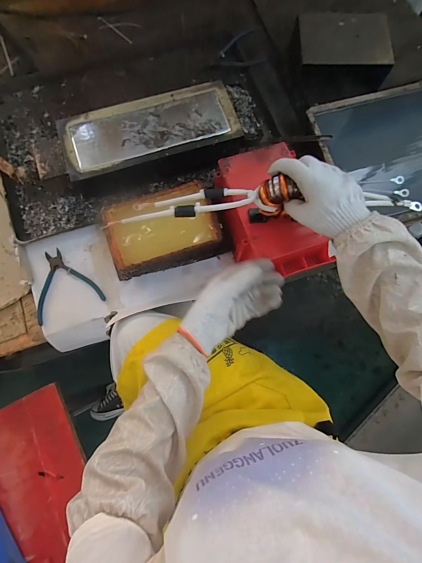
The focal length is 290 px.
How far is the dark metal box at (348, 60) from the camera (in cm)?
68.0
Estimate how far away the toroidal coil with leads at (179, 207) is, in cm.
44.7
